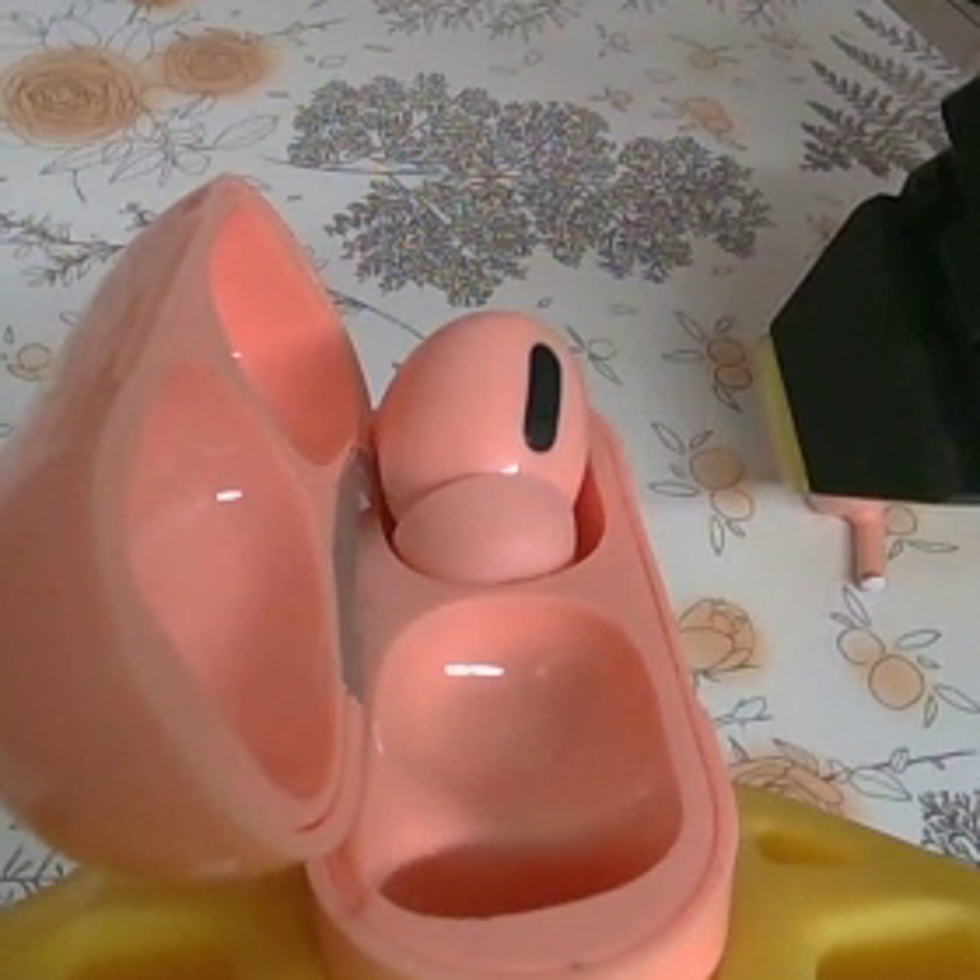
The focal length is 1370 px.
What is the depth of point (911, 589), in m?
0.300
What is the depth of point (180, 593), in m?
0.062
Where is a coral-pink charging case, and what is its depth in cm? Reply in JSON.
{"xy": [547, 789], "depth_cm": 7.4}
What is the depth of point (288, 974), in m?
0.066
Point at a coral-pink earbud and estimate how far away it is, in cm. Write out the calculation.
Location: (488, 414)
Endpoints: (376, 448), (586, 448)
Span in pixels = 586 − 376 = 210 px
Physical span ≈ 1.4 cm
Depth = focal length × physical span / span in pixels = 1370 × 1.4 / 210 = 9.1 cm
